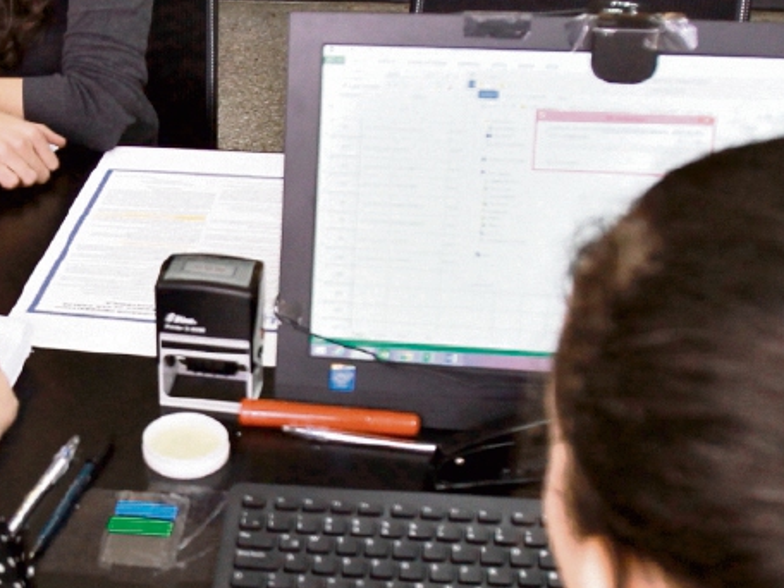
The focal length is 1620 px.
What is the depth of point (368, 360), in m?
1.174
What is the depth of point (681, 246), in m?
0.729
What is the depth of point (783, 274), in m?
0.693
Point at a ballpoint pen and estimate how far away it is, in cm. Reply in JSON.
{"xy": [358, 439], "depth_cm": 116.6}
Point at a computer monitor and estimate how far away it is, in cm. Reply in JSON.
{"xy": [533, 174], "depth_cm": 110.4}
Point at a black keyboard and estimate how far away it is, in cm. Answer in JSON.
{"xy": [391, 568], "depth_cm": 103.6}
